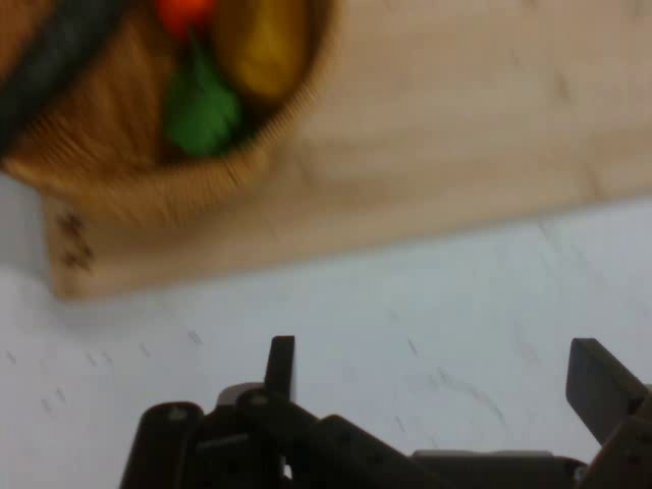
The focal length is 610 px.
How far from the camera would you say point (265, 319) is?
1.333 ft

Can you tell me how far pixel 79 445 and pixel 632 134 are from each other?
1.381 feet

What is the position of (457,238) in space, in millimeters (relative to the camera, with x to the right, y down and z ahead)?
(89, -3, 418)

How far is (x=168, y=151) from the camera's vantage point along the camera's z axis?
40.7cm

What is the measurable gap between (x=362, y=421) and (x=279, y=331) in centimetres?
7.8

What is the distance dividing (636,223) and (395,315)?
17.6cm

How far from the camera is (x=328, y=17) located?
356mm

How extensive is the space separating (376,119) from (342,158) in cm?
3.7

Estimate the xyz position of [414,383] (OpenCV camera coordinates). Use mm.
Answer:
(57, 91, 401)

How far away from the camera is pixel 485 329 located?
408mm

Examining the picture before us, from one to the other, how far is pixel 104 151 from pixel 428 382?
0.850ft

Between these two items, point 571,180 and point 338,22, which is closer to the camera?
point 338,22

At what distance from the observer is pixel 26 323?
1.323ft

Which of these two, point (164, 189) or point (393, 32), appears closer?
point (164, 189)

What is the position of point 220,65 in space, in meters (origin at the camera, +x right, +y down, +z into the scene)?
(-0.063, -0.106, 0.369)

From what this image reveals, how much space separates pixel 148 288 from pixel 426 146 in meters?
0.212

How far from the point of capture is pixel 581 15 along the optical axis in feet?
1.470

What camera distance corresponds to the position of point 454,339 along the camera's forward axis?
0.407 meters

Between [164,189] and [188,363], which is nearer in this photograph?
[164,189]

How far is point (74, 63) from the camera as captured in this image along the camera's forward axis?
341 millimetres

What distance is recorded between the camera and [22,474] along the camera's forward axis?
15.23 inches
